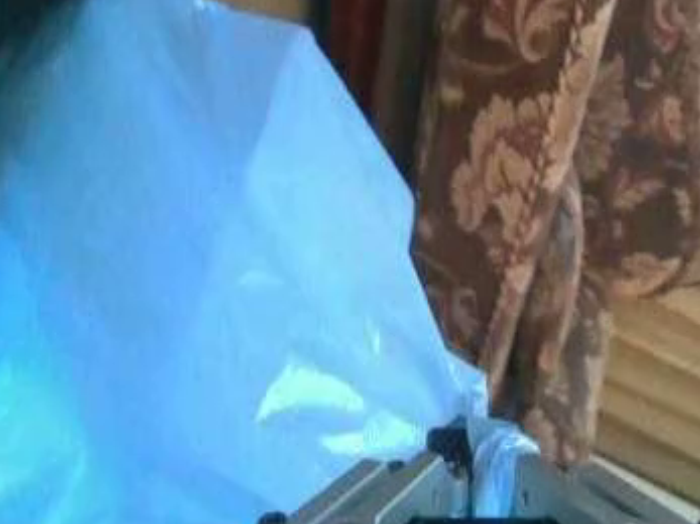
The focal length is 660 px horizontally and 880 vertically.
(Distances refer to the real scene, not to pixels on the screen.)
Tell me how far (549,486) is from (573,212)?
46.90 inches

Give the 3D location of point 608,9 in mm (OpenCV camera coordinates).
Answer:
(333, -246, 805)

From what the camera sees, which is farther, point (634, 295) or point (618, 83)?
point (634, 295)

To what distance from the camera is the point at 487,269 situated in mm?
1007

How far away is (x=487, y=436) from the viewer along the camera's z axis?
181 mm

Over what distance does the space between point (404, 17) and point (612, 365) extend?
2.582 m

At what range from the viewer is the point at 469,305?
3.461 ft

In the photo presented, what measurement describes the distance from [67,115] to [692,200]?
1621 mm

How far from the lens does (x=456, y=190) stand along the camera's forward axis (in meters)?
0.940

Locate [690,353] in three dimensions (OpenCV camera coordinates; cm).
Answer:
(154.0, 31.4, 280.6)

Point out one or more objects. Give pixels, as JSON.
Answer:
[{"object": "bag", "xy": [166, 341]}]

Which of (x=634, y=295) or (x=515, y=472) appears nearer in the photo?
(x=515, y=472)

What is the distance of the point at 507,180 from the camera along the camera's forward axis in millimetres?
914

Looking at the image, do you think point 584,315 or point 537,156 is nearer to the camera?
point 537,156

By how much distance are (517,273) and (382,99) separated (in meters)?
0.297

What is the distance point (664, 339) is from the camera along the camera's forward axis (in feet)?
9.392

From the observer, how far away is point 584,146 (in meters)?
1.491

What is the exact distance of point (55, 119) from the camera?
0.270m
